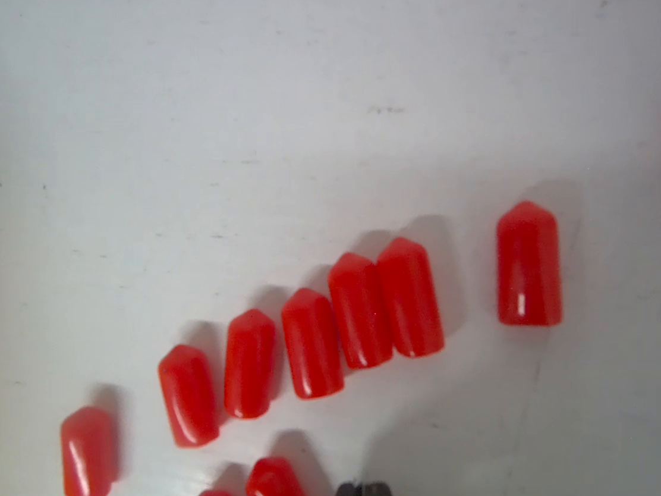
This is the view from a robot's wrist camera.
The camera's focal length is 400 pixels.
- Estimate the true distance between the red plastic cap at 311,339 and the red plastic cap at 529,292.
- Looks like 0.05 m.
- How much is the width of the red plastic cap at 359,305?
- Looks like 0.01 m.
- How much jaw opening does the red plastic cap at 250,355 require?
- About 0.01 m, judging by the image.
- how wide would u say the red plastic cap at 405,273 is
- I'd put it at 0.01 m.
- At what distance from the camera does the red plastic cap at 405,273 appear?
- Maybe 0.09 m.
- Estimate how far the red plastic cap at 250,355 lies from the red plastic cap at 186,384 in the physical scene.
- roughly 0.02 m
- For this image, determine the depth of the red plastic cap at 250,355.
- Maybe 0.09 m.
